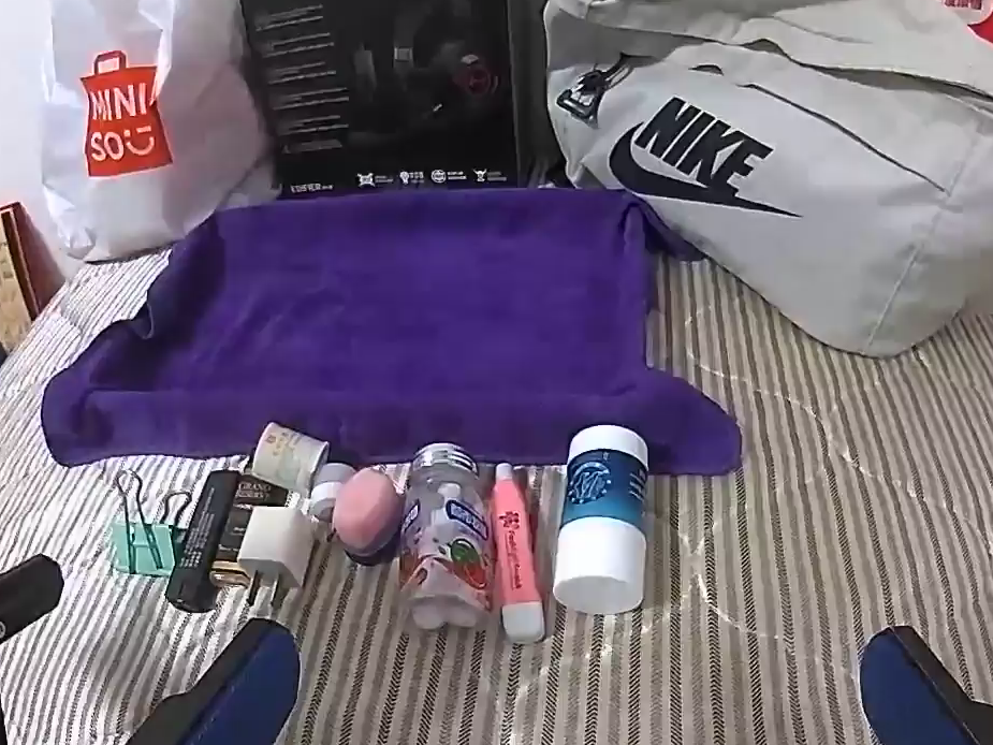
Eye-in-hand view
Real-world size check: the grey Nike bag at (809, 120) or the white-capped blue bottle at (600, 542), which is smaller?
(a) the white-capped blue bottle
(b) the grey Nike bag

(a)

To get the pink tube over to the grey Nike bag at (809, 120), would it have to go right or left in the image?
(a) left
(b) right

(b)

If the robot picked up the pink tube, which way would it have to carry it in the image to reach the grey Nike bag at (809, 120), down or up?
(a) up
(b) down

(a)

With the grey Nike bag at (809, 120) as the reference, is the white-capped blue bottle to its left or right in the image?
(a) left
(b) right

(a)

quick one: in the image, would the grey Nike bag at (809, 120) go down or up to get to the white-capped blue bottle?
(a) up
(b) down

(b)

